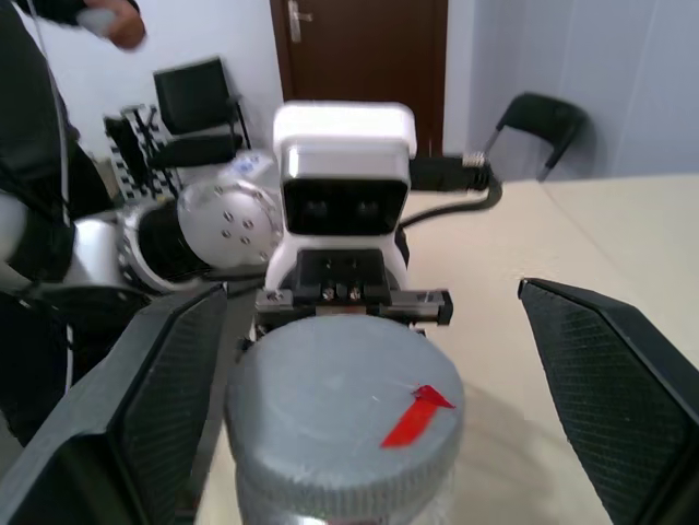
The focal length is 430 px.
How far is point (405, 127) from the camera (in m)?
0.131
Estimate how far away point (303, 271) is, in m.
0.160
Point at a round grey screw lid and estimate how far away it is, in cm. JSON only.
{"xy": [323, 387], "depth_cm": 8.2}
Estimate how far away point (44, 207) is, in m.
0.285
